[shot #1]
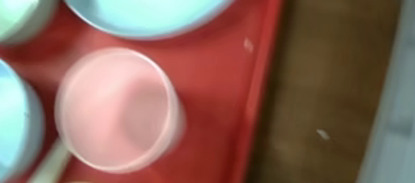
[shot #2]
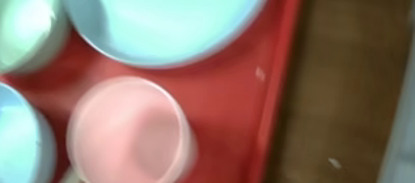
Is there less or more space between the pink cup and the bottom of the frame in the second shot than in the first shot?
less
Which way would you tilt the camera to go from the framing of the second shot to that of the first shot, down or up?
down
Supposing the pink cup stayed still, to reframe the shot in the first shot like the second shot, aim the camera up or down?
up
